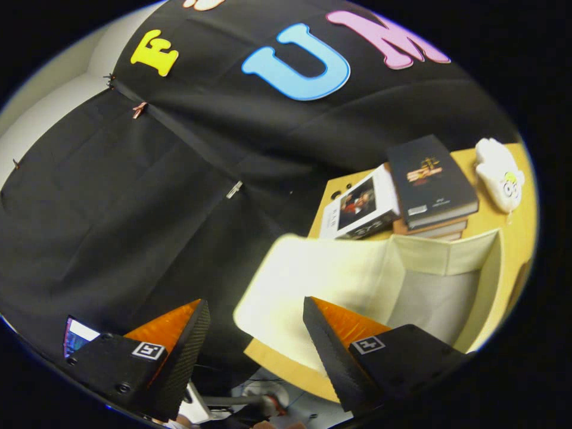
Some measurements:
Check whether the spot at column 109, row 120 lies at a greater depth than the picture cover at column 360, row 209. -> Yes.
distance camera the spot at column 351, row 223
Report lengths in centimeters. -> Around 49 centimeters.
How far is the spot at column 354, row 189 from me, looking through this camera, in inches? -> Around 23 inches.
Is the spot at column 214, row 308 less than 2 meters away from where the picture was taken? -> Yes.
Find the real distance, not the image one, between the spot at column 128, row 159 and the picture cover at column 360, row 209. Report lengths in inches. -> Around 38 inches.
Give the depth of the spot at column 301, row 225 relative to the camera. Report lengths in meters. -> Around 1.07 meters.
